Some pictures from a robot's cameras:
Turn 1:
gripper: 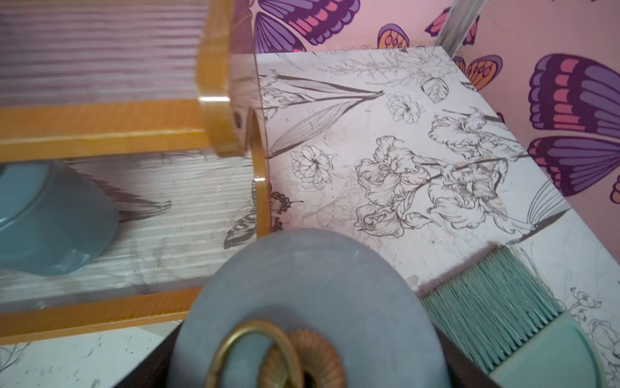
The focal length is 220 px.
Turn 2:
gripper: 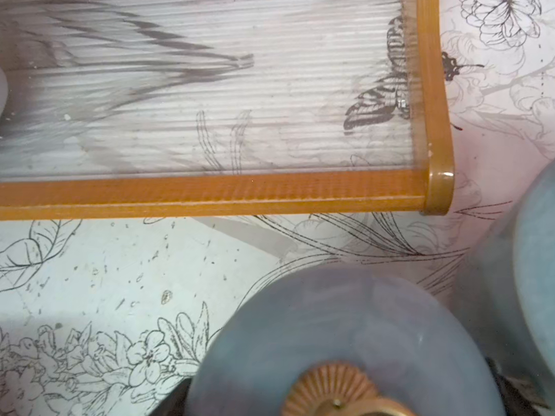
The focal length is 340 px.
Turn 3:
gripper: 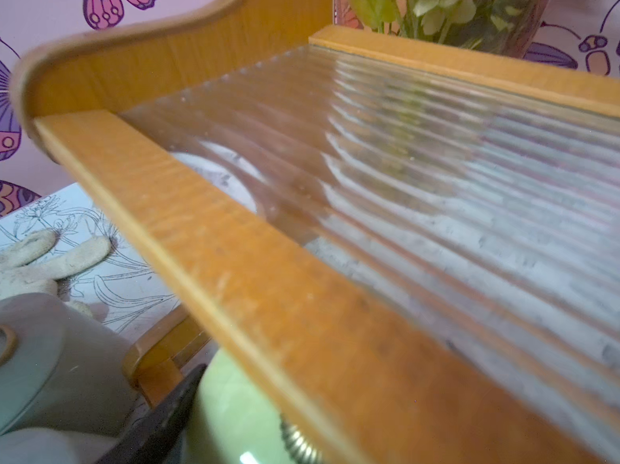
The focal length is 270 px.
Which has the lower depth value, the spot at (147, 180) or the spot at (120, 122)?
spot at (147, 180)
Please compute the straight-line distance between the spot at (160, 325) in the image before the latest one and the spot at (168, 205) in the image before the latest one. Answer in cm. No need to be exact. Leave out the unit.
6
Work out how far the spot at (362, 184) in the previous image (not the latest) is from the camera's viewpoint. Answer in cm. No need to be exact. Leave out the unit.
16
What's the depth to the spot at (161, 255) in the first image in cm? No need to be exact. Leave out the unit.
21
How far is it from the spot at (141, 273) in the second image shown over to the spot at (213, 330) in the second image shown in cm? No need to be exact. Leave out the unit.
5
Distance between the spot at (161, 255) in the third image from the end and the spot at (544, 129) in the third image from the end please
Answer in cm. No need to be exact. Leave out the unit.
52
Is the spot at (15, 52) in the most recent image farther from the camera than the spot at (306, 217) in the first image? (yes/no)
yes
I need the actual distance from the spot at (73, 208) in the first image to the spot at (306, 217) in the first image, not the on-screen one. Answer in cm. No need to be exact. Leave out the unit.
19
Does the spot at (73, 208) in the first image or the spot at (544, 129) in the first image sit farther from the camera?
spot at (544, 129) in the first image
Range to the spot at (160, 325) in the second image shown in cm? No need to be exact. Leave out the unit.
18
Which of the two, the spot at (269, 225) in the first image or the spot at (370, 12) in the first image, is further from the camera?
spot at (370, 12) in the first image
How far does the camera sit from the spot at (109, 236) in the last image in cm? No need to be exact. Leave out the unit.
29
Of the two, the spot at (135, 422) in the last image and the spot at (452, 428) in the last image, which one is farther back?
spot at (135, 422) in the last image
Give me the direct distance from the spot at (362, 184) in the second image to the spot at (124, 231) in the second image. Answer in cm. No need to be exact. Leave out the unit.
13
